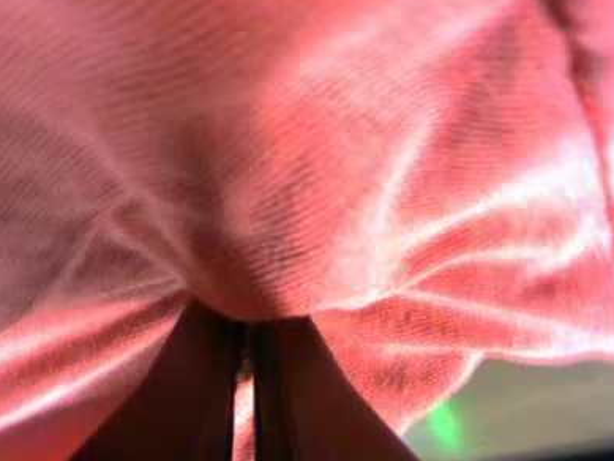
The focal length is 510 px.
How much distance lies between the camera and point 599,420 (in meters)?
0.182

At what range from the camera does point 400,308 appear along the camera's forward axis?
4.63 inches

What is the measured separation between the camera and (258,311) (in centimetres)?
8.8

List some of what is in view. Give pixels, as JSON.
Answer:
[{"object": "shirt", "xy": [217, 119]}]

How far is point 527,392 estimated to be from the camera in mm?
158
